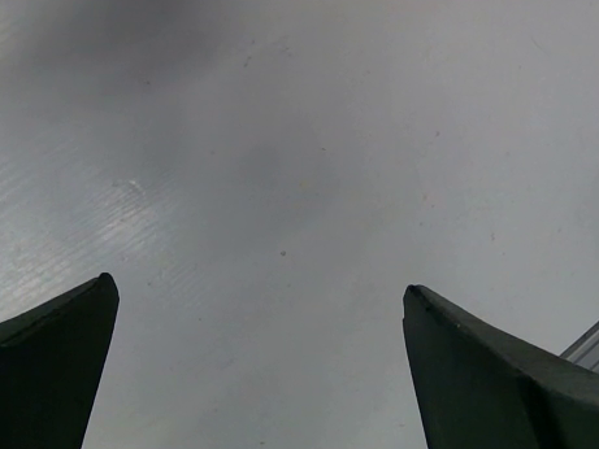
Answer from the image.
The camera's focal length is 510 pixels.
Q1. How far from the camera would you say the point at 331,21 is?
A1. 26.6 cm.

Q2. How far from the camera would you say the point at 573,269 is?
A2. 44.5 cm.

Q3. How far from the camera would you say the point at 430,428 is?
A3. 12.3 cm.

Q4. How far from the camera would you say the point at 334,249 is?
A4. 31.8 cm.

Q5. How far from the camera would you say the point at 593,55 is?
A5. 36.4 cm.

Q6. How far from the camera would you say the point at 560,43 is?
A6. 34.6 cm.

